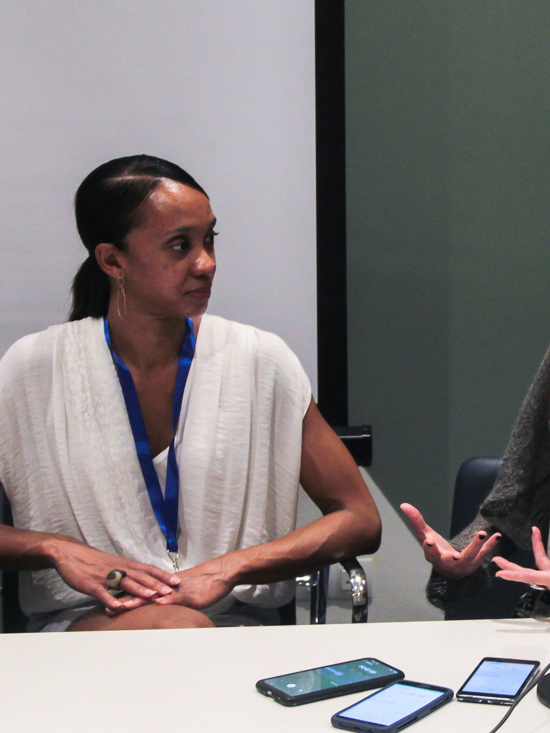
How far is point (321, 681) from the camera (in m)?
1.18
